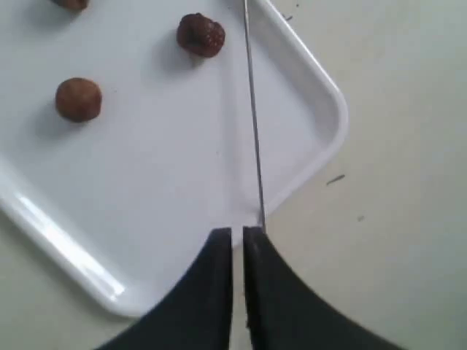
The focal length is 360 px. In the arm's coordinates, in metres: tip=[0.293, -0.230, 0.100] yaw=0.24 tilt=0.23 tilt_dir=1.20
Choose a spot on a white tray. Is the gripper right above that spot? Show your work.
White tray: pixel (120, 195)
Where the gripper would land: (211, 178)
Offset right in the image ≈ -0.057 m
Offset up in the image ≈ -0.009 m
Image right, in the arm's axes = (cos(yaw), sin(yaw)) = (cos(0.24), sin(0.24)) = (0.971, 0.238)
Image up, in the arm's axes = (-sin(yaw), cos(yaw)) = (-0.238, 0.971)
Move = offset right · image right + offset up · image up = -0.057 · (0.971, 0.238) + (-0.009) · (-0.238, 0.971) = (-0.053, -0.022) m
Goal = tip + move = (0.293, -0.230) + (-0.053, -0.022) = (0.240, -0.252) m
Length of the move = √((-0.053)² + (-0.022)²) = 0.057 m
Lined up (within 0.02 m)? 0.057 ≥ 0.02, so no
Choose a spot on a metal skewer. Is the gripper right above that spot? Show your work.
Metal skewer: pixel (245, 18)
Where the gripper would land: (211, 178)
Offset right in the image ≈ 0.022 m
Offset up in the image ≈ 0.099 m
Image right, in the arm's axes = (cos(yaw), sin(yaw)) = (cos(0.24), sin(0.24)) = (0.971, 0.238)
Image up, in the arm's axes = (-sin(yaw), cos(yaw)) = (-0.238, 0.971)
Move = offset right · image right + offset up · image up = 0.022 · (0.971, 0.238) + 0.099 · (-0.238, 0.971) = (-0.002, 0.101) m
Goal = tip + move = (0.293, -0.230) + (-0.002, 0.101) = (0.291, -0.129) m
Length of the move = √((-0.002)² + 0.101²) = 0.101 m
Lined up (within 0.02 m)? 0.101 ≥ 0.02, so no
